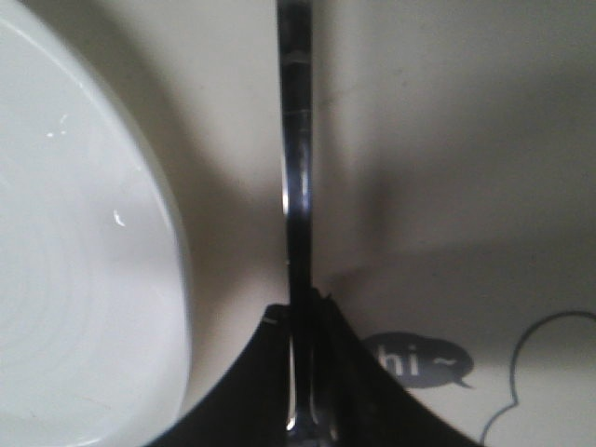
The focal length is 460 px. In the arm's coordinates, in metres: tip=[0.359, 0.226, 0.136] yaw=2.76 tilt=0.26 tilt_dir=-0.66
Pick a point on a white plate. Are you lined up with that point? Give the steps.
White plate: pixel (94, 325)
Where the gripper would land: (307, 336)
Offset right in the picture: about -0.070 m
Offset up in the picture: about -0.010 m, ignoring height (the point only appears above the landing spot because of the viewpoint)
Picture right, in the arm's axes = (cos(yaw), sin(yaw)) = (cos(2.76), sin(2.76)) = (-0.928, 0.372)
Picture up, in the arm's axes = (-sin(yaw), cos(yaw)) = (-0.372, -0.928)
Move = offset right * picture right + offset up * picture up = -0.070 * (-0.928, 0.372) + (-0.010) * (-0.372, -0.928) = (0.069, -0.017) m
Goal = tip + move = (0.359, 0.226) + (0.069, -0.017) = (0.428, 0.209) m
Distance to move = sqrt(0.069^2 + (-0.017)^2) = 0.071 m
Lined up (within 0.02 m)? 0.071 >= 0.02, so no
